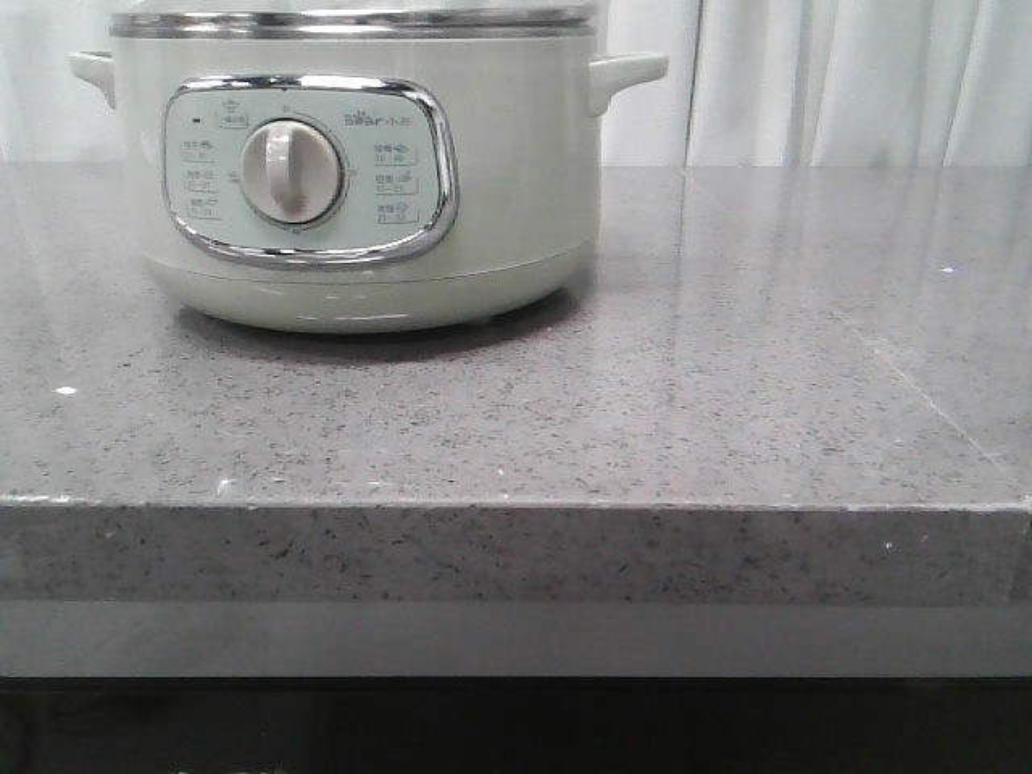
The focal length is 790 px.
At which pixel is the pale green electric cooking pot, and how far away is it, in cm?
(282, 184), 29.6 cm
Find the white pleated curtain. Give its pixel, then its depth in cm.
(745, 83), 81.1 cm
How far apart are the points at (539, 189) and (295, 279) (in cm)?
11.3
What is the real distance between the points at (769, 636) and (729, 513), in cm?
7.3
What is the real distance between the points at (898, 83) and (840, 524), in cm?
71.3
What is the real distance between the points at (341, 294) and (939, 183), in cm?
74.8
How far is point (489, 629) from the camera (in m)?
0.295
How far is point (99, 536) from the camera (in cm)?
25.6
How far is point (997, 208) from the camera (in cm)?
84.8
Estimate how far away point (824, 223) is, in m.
0.848
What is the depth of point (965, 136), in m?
0.818
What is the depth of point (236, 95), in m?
0.305
